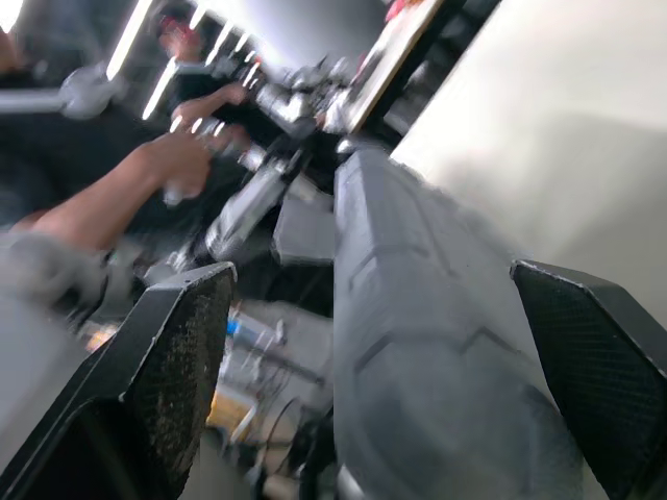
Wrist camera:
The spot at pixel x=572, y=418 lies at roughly 8 centimeters from the camera.
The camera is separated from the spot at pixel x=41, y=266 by 35 centimeters.
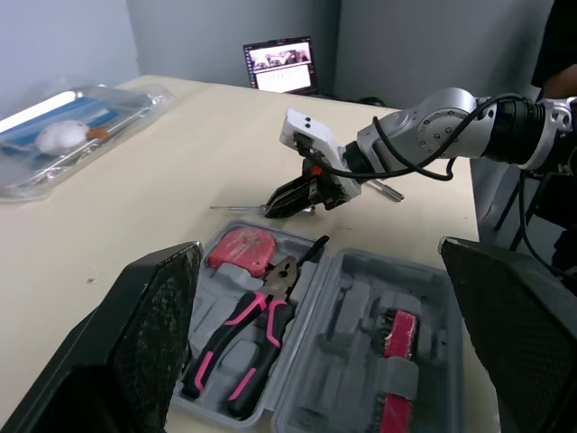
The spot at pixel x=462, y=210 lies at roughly 44 centimeters from the camera.
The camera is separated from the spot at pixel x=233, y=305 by 30 centimeters.
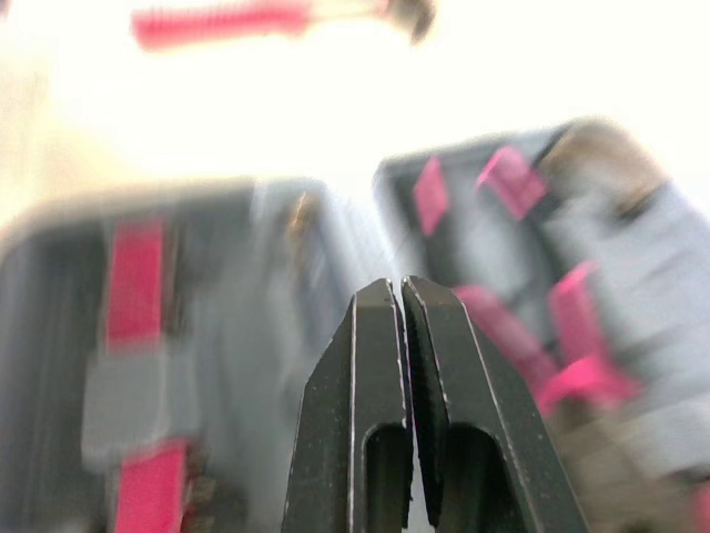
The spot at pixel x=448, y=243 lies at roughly 14 centimeters from the camera.
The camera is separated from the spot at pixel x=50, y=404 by 12 centimeters.
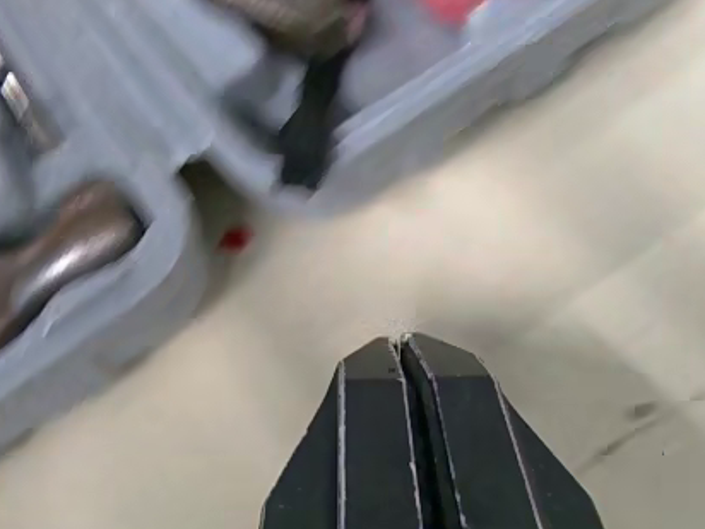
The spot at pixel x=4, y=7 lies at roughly 15 centimeters from the camera.
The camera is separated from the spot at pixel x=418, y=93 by 12 centimeters.
